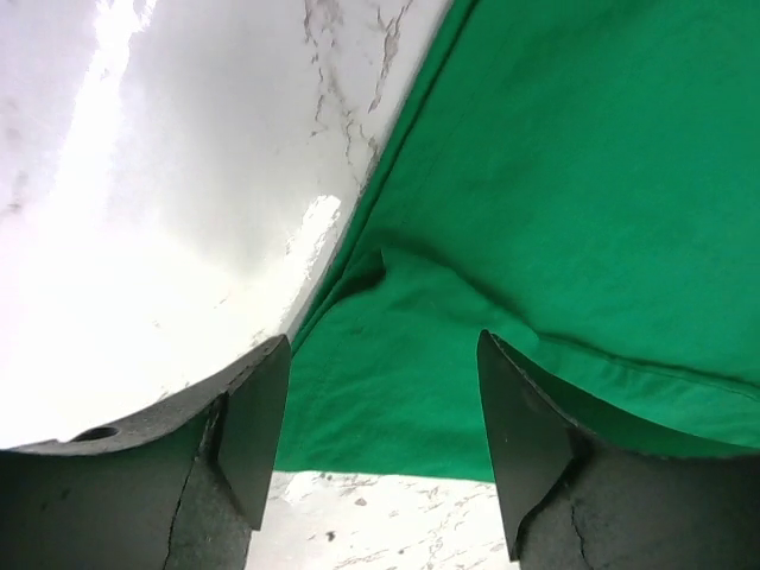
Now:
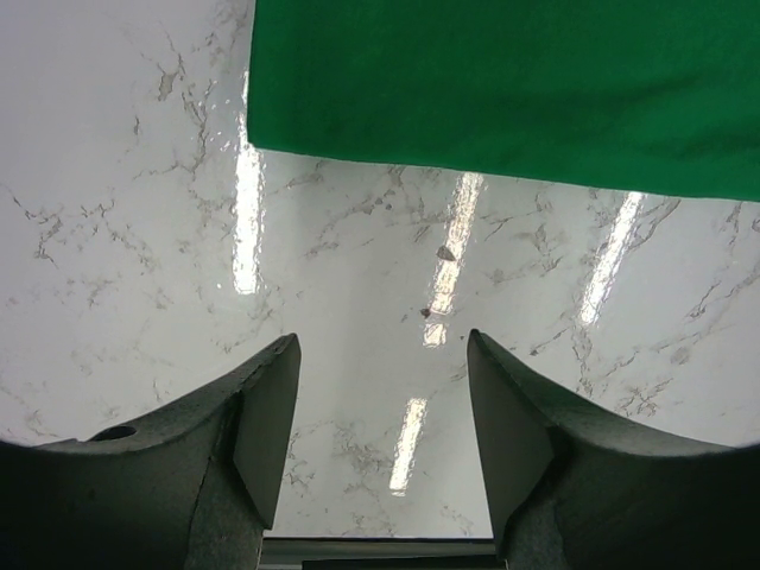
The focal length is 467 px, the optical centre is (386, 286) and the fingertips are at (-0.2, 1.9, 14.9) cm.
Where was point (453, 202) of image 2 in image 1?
[380, 475]
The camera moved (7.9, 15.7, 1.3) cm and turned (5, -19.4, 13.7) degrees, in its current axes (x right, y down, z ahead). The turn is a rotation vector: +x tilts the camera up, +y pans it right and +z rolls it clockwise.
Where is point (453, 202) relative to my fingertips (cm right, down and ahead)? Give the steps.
In image 1: (380, 475)
Lens distortion: small
With the camera's turn undone = (380, 475) rotated by (-5, 19.4, -13.7) degrees = (603, 516)
Shift in y = 516 - 202 = 314 px
Pixels from centre = 516 - 286 = 230 px
Depth = (focal length * move down - pixels from centre * move ahead) / shift = (467 * 15.7 - 230 * 1.3) / 314 = (7331.9 - 299) / 314 = 7032.9 / 314 = 22.4 cm
Right of the camera = (x - centre x) * depth / focal length = (453 - 386) * 22.4 / 467 = 3.2 cm
Down from the camera = (y - centre y) * depth / focal length = (202 - 286) * 22.4 / 467 = -4.0 cm
Offset = (right, down, depth) - fingertips = (3.2, -4.0, 22.4) - (-0.2, 1.9, 14.9) = (3.4, -5.9, 7.5) cm
Between the fingers? no
